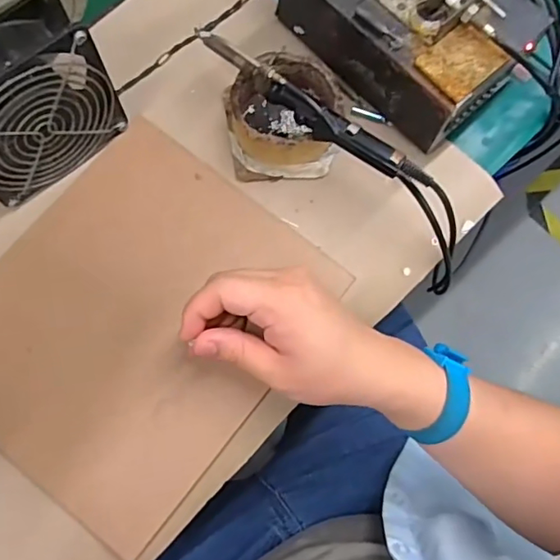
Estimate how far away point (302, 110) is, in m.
0.383
